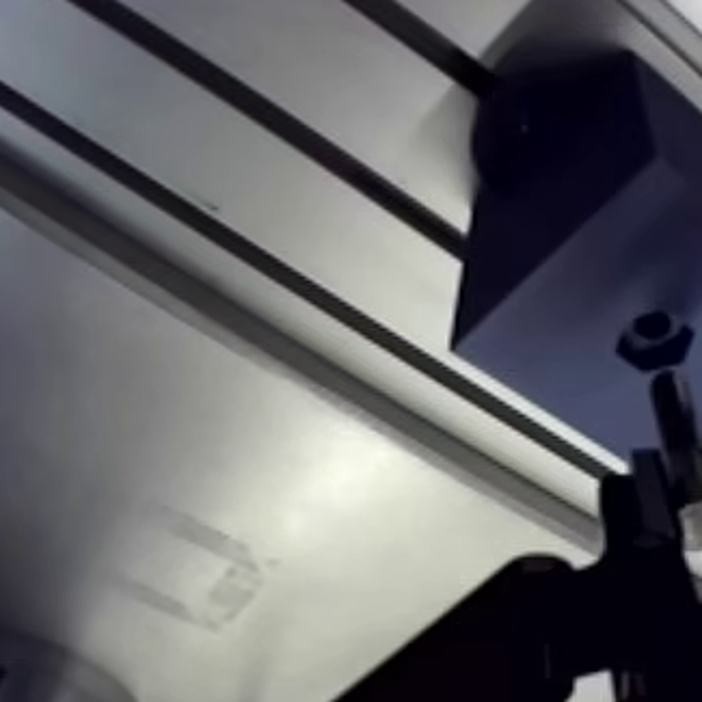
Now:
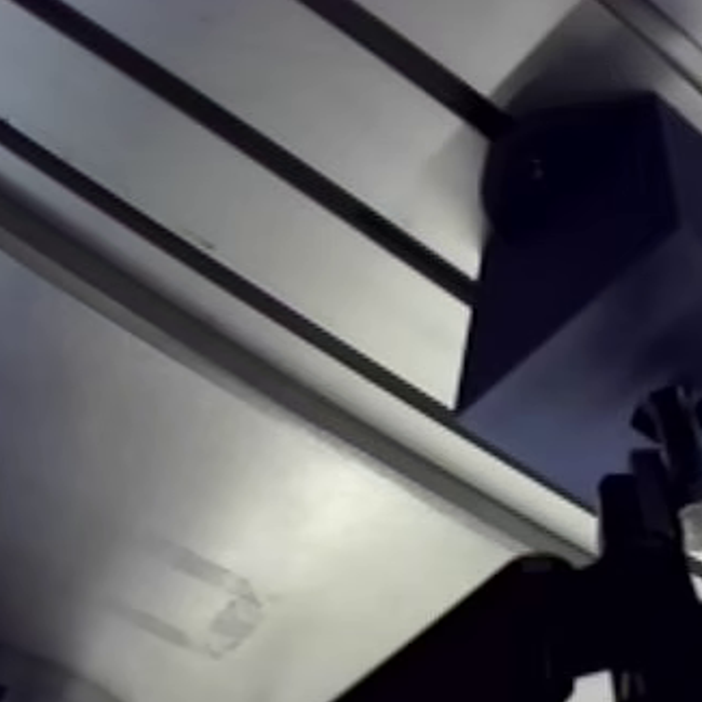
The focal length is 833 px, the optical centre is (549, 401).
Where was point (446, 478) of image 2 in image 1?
[439, 434]
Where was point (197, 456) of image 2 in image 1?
[198, 417]
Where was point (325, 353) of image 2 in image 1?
[322, 311]
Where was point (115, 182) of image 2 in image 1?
[124, 148]
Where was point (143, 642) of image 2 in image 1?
[142, 616]
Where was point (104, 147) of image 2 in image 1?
[114, 114]
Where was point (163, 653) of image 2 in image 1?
[161, 627]
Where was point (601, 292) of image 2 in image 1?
[586, 222]
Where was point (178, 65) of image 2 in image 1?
[186, 34]
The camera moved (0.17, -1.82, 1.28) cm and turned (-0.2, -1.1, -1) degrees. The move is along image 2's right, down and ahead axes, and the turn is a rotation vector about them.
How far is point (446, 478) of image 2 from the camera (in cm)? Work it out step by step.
In image 1: (439, 434)
Lens distortion: small
With the camera's turn undone = (439, 434) rotated by (0.2, 1.1, 1) degrees = (455, 429)
Parallax in y = 429 - 478 = -49 px
Pixels from centre = 429 - 401 = 28 px
Depth = (focal length * move down - pixels from centre * move ahead) / parallax = (833 * (-1.82) - 28 * 1.28) / (-49) = (-1516.06 - 35.84) / (-49) = -1551.9 / (-49) = 31.7 cm
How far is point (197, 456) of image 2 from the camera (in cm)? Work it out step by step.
In image 1: (198, 417)
Lens distortion: too large to triangulate
Estimated depth ≈ 29.9 cm
